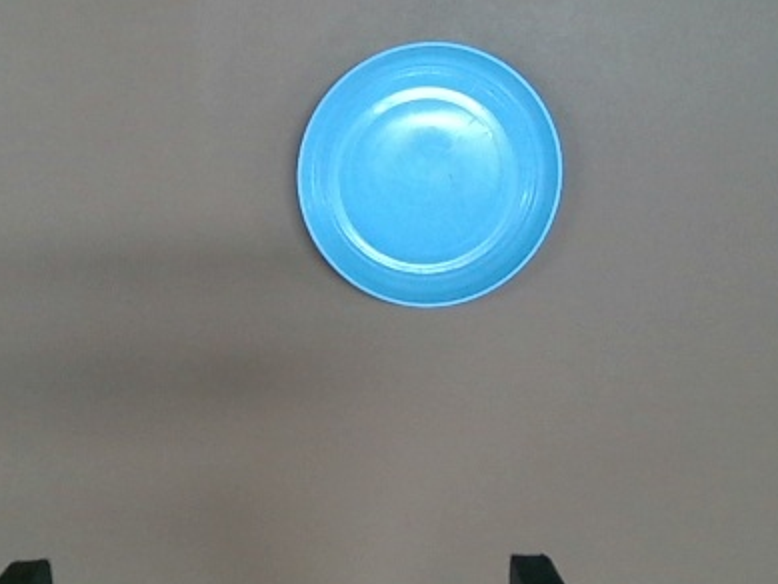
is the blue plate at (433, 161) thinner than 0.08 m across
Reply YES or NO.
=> NO.
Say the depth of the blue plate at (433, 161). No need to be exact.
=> 59 cm.
